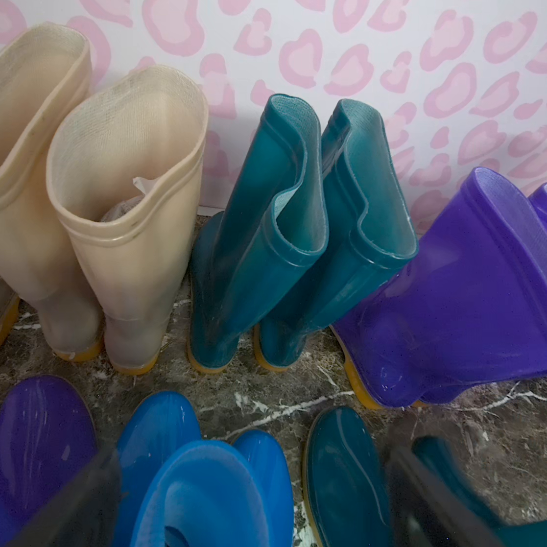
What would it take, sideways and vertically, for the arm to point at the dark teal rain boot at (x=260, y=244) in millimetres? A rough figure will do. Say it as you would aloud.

Right: six millimetres, up: twelve millimetres

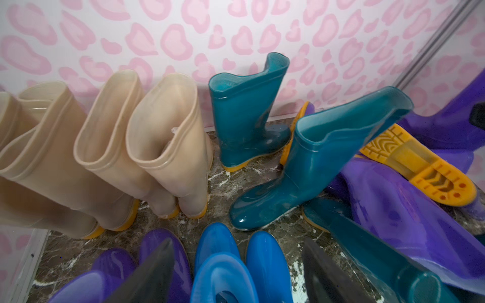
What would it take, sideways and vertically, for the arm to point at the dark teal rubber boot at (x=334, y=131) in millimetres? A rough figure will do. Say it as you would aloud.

Right: one hundred twelve millimetres, up: eighteen millimetres

